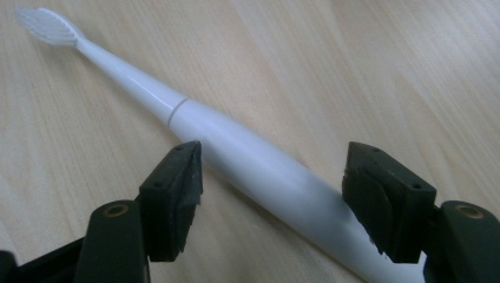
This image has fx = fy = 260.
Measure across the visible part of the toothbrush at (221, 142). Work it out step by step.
Real span ≈ 2.3 cm
Edges: (207, 162), (236, 122)
Span in pixels = √((236 - 207)² + (162 - 122)²) = 49 px
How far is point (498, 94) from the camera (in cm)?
15.7
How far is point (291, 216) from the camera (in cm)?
11.2
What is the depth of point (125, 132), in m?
0.13
